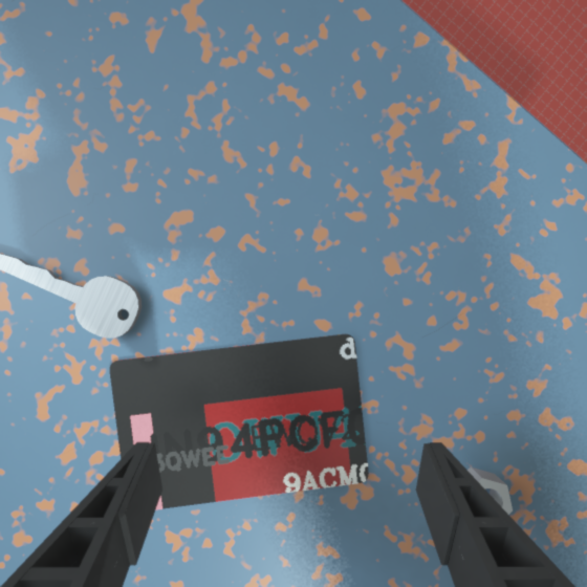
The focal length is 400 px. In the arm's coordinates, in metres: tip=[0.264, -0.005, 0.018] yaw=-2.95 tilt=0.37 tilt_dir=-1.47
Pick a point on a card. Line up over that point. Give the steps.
Card: at (245, 418)
Going straight down, the gripper lands at: (286, 424)
Offset right in the image ≈ -0.015 m
Offset up in the image ≈ 0.003 m
Image right, in the arm's axes = (cos(yaw), sin(yaw)) = (cos(-2.95), sin(-2.95)) = (-0.982, -0.190)
Image up, in the arm's axes = (-sin(yaw), cos(yaw)) = (0.190, -0.982)
Move = offset right × image right + offset up × image up = -0.015 × (-0.982, -0.190) + 0.003 × (0.190, -0.982) = (0.015, 0.000) m
Goal = tip + move = (0.264, -0.005) + (0.015, 0.000) = (0.279, -0.005) m
Length of the move = √(0.015² + 0.000²) = 0.015 m
Lined up before moving (within 0.02 m)? 0.015 < 0.02, so yes
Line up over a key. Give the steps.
Key: at (89, 298)
Going straight down, the gripper lands at: (286, 424)
Offset right in the image ≈ -0.067 m
Offset up in the image ≈ 0.045 m
Image right, in the arm's axes = (cos(yaw), sin(yaw)) = (cos(-2.95), sin(-2.95)) = (-0.982, -0.190)
Image up, in the arm's axes = (-sin(yaw), cos(yaw)) = (0.190, -0.982)
Move = offset right × image right + offset up × image up = -0.067 × (-0.982, -0.190) + 0.045 × (0.190, -0.982) = (0.074, -0.031) m
Goal = tip + move = (0.264, -0.005) + (0.074, -0.031) = (0.338, -0.036) m
Length of the move = √(0.074² + (-0.031)²) = 0.080 m
Lined up before moving (within 0.02 m)? 0.080 ≥ 0.02, so no
